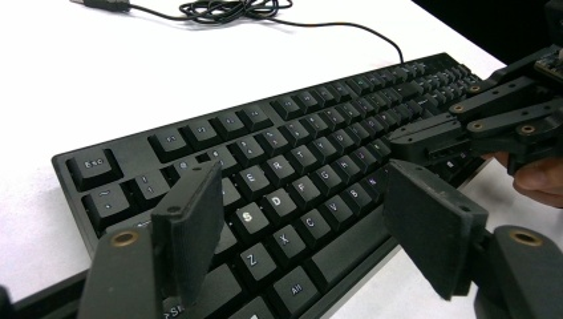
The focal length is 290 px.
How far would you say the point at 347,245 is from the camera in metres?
0.152

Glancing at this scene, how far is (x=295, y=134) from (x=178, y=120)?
0.080 m

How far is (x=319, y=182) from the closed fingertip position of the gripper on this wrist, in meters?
0.060

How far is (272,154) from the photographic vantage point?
0.175 metres

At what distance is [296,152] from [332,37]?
225 mm

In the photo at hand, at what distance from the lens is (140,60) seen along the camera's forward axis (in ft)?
0.726

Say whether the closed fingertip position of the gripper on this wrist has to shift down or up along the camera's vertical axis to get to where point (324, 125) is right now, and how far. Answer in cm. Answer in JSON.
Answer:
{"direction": "up", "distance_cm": 3.1}

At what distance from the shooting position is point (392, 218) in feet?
0.334

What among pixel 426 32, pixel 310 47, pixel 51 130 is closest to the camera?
pixel 51 130

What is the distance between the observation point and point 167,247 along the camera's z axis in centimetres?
6.9

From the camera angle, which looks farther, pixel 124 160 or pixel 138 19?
pixel 138 19

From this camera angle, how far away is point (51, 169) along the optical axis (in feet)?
0.488

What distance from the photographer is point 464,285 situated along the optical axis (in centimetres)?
7.2

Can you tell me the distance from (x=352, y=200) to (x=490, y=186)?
16.8 centimetres

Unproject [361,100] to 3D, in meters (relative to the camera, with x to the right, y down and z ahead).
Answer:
(0.066, -0.049, 0.236)

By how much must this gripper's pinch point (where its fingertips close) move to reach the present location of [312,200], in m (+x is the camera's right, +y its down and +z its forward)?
(0.008, 0.015, 0.048)

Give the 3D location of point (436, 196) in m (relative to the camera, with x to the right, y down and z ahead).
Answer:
(0.042, 0.010, 0.077)

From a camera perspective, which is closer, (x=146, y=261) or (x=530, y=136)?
(x=146, y=261)

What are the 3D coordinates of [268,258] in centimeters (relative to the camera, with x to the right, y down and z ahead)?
(-0.6, 4.6, 13.4)

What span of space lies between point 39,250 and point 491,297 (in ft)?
0.540

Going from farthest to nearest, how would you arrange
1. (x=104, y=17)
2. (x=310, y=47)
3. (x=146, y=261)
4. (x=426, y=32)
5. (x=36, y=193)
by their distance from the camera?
(x=426, y=32) > (x=310, y=47) > (x=104, y=17) > (x=36, y=193) > (x=146, y=261)

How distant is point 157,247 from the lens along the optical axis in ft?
0.224

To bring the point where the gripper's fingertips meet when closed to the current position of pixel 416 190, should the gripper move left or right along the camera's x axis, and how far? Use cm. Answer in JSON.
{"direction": "right", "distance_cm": 3.0}

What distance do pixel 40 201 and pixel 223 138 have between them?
0.095 m

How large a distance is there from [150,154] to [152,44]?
134mm

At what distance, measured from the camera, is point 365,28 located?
12.58 inches

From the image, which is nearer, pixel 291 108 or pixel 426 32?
pixel 291 108
